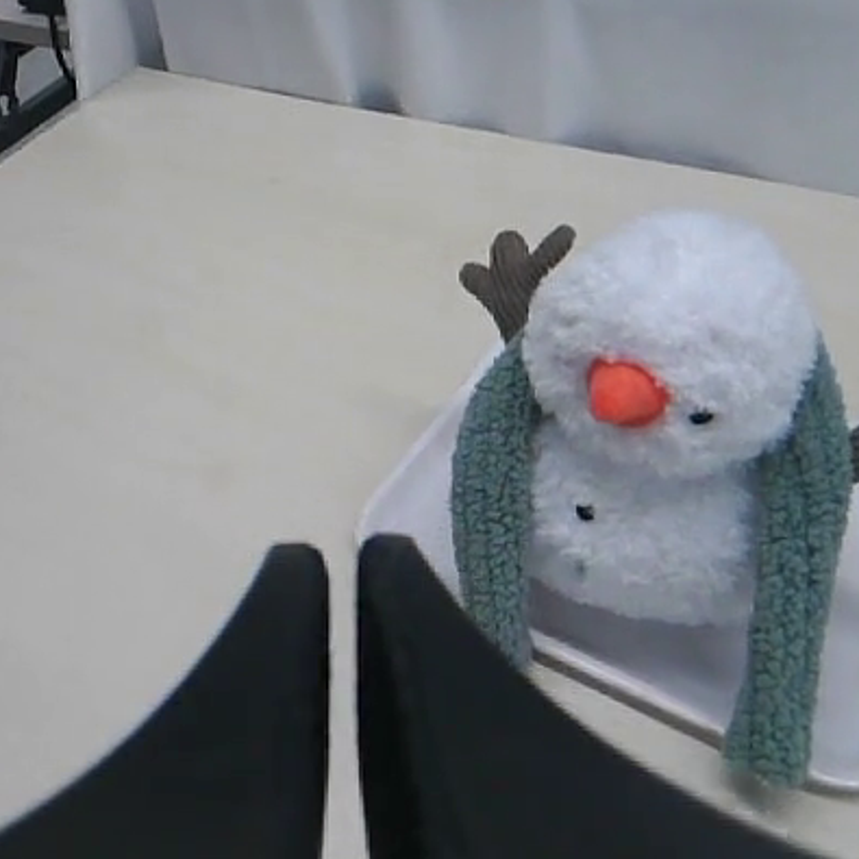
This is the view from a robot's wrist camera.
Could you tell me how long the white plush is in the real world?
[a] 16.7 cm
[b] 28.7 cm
a
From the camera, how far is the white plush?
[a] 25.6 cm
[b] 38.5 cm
b
